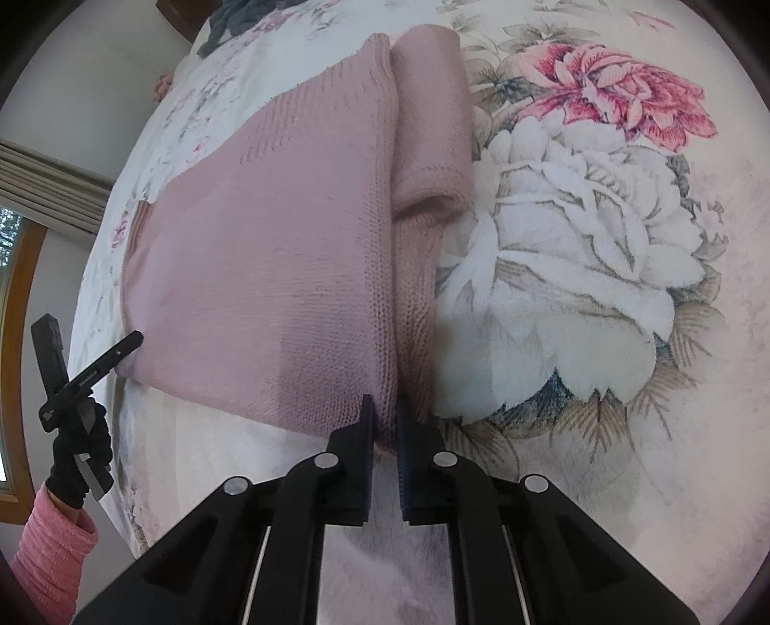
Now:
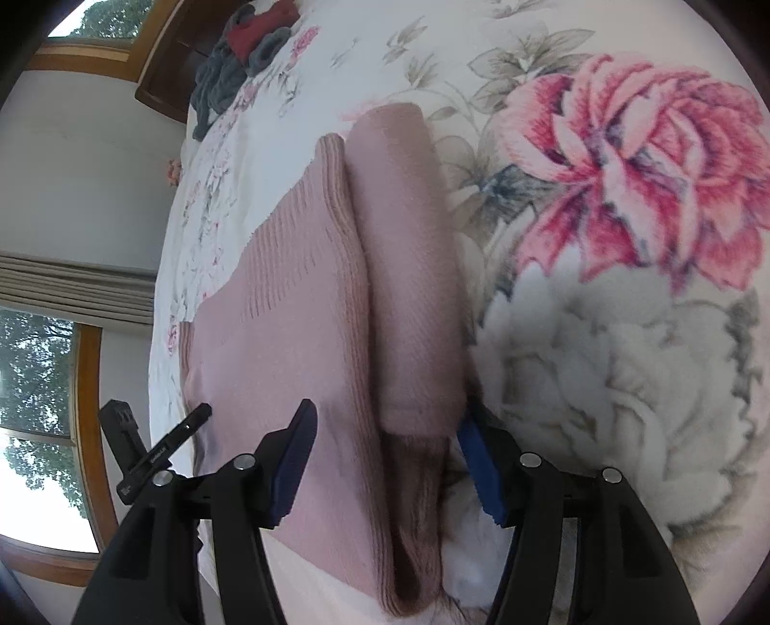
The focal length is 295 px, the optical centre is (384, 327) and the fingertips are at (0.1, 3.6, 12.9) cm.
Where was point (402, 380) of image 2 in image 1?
[426, 158]
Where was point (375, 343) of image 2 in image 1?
[397, 149]
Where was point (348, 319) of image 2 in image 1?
[382, 125]
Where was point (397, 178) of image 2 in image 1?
[439, 61]
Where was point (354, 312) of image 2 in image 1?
[388, 123]
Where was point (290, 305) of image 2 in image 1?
[305, 138]
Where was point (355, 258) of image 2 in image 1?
[394, 95]
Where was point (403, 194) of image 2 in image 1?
[443, 68]
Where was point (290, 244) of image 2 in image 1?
[316, 101]
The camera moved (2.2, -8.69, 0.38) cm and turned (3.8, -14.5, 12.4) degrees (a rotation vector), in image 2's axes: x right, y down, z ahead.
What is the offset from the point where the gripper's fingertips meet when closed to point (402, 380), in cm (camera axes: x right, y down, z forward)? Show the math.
Same point in image 1: (426, 158)
Lens distortion: too large to triangulate
Estimated depth ≈ 10.3 cm
Right of the camera = (x - centre x) · depth / focal length = (402 - 384) · 10.3 / 295 = 0.6 cm
Down from the camera = (y - centre y) · depth / focal length = (380 - 327) · 10.3 / 295 = 1.9 cm
From the fingertips = (right, down, depth) - fingertips = (0.6, 1.9, 10.3) - (0.1, 3.6, 12.9) = (0.5, -1.7, -2.6) cm
Would closing now pinch that exact spot? no
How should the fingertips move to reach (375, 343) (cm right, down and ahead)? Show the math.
Same point in image 1: (397, 149)
Lens distortion: too large to triangulate
Estimated depth ≈ 11.5 cm
Right of the camera = (x - centre x) · depth / focal length = (375 - 384) · 11.5 / 295 = -0.4 cm
Down from the camera = (y - centre y) · depth / focal length = (343 - 327) · 11.5 / 295 = 0.6 cm
From the fingertips = (right, down, depth) - fingertips = (-0.4, 0.6, 11.5) - (0.1, 3.6, 12.9) = (-0.5, -3.0, -1.4) cm
Would closing now pinch that exact spot? no
